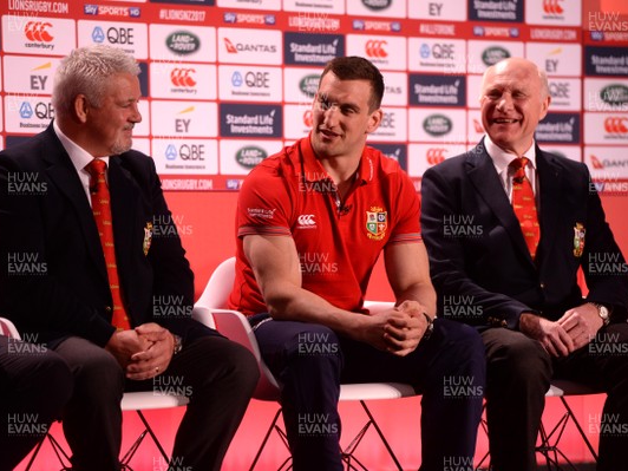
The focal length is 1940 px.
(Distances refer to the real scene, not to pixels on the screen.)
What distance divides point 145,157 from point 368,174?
82 cm

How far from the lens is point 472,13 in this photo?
30.1 feet

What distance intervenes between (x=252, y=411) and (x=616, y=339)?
231 cm

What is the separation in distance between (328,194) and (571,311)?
1026 mm

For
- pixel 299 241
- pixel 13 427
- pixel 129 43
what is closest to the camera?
pixel 13 427

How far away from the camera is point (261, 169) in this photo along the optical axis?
6865mm

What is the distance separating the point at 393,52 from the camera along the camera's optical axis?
8.94m

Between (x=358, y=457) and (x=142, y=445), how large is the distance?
46.5 inches

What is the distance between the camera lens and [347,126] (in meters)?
6.91

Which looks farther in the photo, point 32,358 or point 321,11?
point 321,11

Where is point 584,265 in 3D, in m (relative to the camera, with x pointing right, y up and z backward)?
(1.08, -0.12, -7.73)

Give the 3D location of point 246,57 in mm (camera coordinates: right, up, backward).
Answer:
(-298, 784, -8526)

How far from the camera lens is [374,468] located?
921cm

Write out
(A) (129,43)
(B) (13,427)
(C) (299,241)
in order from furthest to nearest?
(A) (129,43), (C) (299,241), (B) (13,427)

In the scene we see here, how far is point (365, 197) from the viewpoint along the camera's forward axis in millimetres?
6940

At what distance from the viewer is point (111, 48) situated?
21.2 feet

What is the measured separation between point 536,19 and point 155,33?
2039 millimetres

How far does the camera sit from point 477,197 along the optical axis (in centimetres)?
742

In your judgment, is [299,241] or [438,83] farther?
[438,83]

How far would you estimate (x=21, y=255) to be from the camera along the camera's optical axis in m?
5.83

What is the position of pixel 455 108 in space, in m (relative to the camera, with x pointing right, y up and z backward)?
(0.66, 0.60, -9.13)

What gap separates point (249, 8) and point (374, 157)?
1559mm
